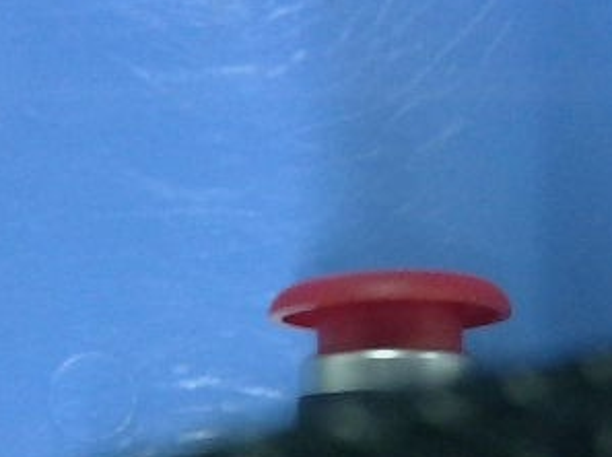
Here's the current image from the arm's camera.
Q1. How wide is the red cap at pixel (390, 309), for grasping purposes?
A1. 1.0 centimeters

